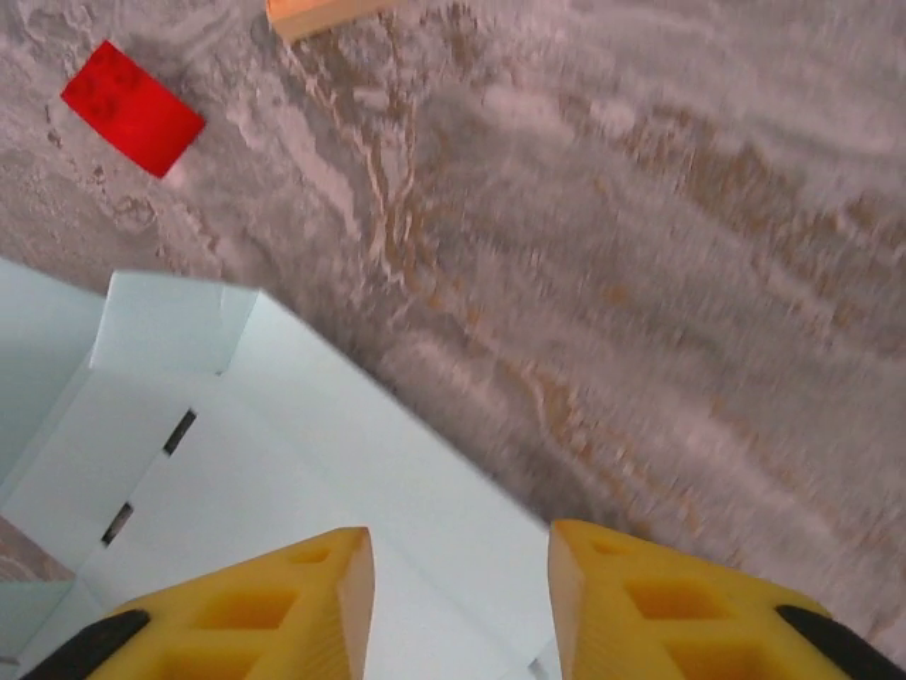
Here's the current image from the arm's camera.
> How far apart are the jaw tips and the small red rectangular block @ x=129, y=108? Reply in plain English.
The small red rectangular block @ x=129, y=108 lies roughly 228 millimeters from the fingertips.
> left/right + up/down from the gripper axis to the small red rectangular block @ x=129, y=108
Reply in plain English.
The alignment correction needed for the small red rectangular block @ x=129, y=108 in the gripper's frame is 133 millimeters to the left and 62 millimeters up.
